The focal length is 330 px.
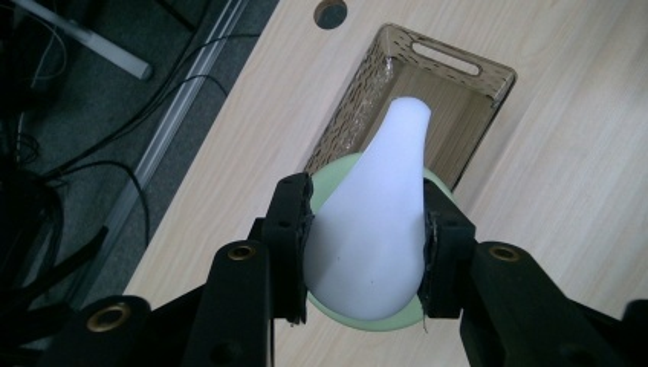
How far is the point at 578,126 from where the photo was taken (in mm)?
376

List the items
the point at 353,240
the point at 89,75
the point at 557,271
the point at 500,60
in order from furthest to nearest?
the point at 89,75, the point at 500,60, the point at 557,271, the point at 353,240

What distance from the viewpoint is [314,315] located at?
17.10 inches

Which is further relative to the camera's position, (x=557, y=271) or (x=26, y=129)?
(x=26, y=129)

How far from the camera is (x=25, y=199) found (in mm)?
1264

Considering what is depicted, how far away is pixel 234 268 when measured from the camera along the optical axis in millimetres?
67

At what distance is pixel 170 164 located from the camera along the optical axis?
1.229m

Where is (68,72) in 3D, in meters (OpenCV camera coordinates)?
(-1.084, -0.470, 1.397)

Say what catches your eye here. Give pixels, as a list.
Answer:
- green shoulder (327, 178)

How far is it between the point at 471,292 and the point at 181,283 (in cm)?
49.5

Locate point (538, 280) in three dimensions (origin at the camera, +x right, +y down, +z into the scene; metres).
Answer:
(0.041, 0.019, 0.062)

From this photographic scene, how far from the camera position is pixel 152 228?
4.002 feet

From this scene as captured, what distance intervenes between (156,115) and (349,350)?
1.174 meters

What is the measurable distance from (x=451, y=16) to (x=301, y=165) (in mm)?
276

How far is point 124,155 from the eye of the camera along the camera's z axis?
128.6 centimetres

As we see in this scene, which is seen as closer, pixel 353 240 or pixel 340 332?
pixel 353 240

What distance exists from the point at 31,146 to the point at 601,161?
6.205ft

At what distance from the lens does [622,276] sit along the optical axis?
35.2cm
